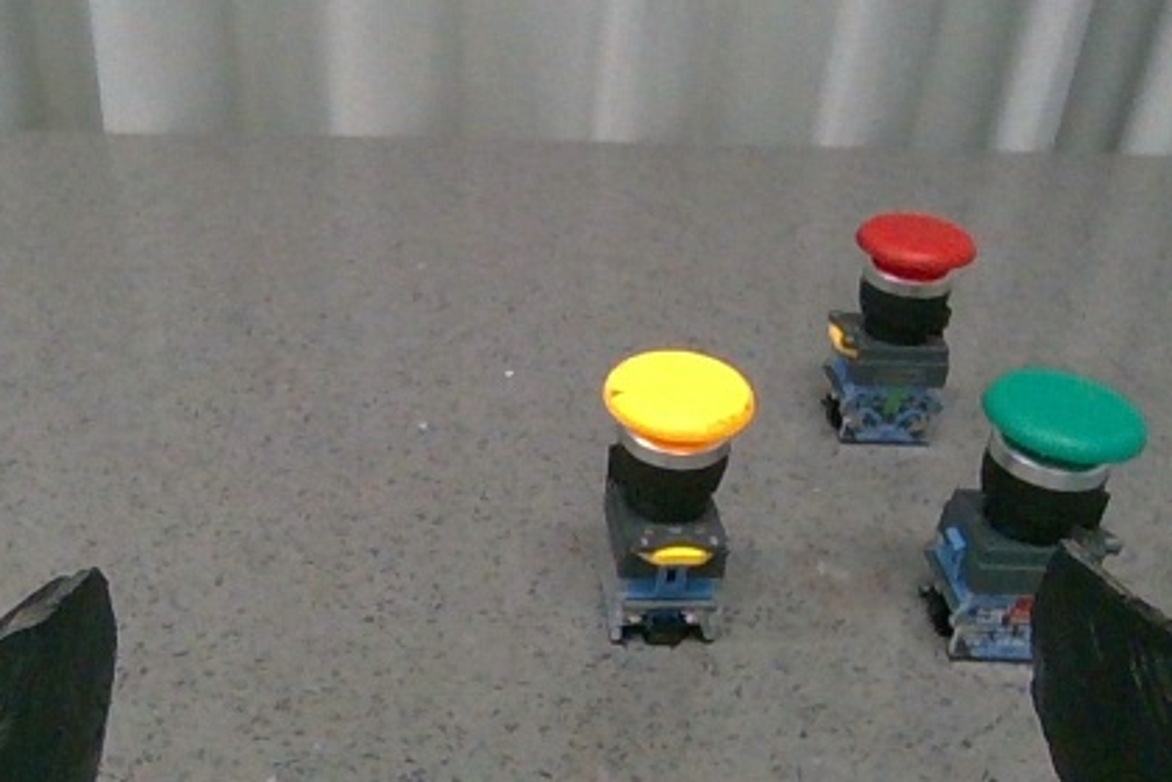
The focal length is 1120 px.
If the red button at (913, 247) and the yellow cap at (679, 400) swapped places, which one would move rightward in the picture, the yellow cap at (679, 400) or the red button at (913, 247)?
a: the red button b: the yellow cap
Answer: b
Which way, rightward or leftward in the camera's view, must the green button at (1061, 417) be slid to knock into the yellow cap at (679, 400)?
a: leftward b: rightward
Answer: a
